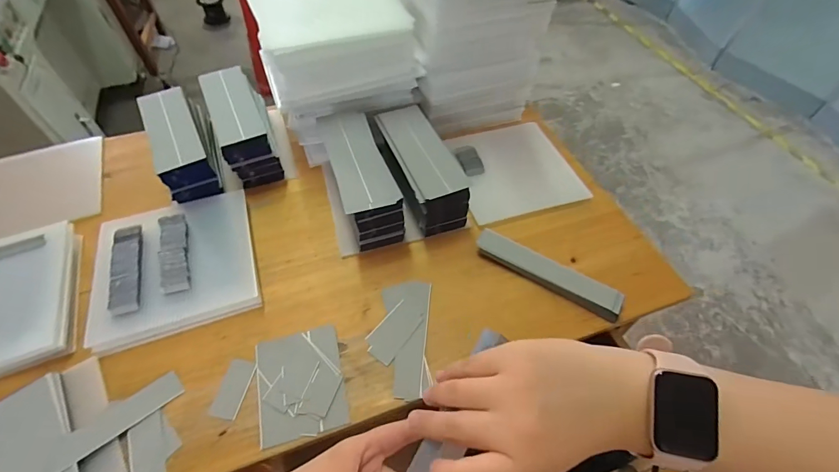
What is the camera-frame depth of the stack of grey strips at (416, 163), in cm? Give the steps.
Opposite edges: (396, 109), (455, 229)
Actual size parallel to the image plane ≈ 16.2 cm
Size in pixels = √((455 − 396)² + (229 − 109)²) = 134 px
Focal length ≈ 400 px
Distance = focal length × actual size / size in pixels = 400 × 16.2 / 134 = 48.4 cm
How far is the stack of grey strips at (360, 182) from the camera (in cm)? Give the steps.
Opposite edges: (341, 114), (386, 245)
Actual size parallel to the image plane ≈ 16.3 cm
Size in pixels = √((386 − 341)² + (245 − 114)²) = 139 px
Distance = focal length × actual size / size in pixels = 400 × 16.3 / 139 = 46.9 cm
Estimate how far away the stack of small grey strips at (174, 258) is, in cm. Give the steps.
Opposite edges: (171, 215), (175, 293)
Actual size parallel to the image plane ≈ 8.3 cm
Size in pixels = √((175 − 171)² + (293 − 215)²) = 78 px
Distance = focal length × actual size / size in pixels = 400 × 8.3 / 78 = 42.6 cm
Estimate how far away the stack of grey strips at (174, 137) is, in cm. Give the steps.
Opposite edges: (167, 89), (196, 199)
Actual size parallel to the image plane ≈ 14.5 cm
Size in pixels = √((196 − 167)² + (199 − 89)²) = 114 px
Distance = focal length × actual size / size in pixels = 400 × 14.5 / 114 = 50.9 cm
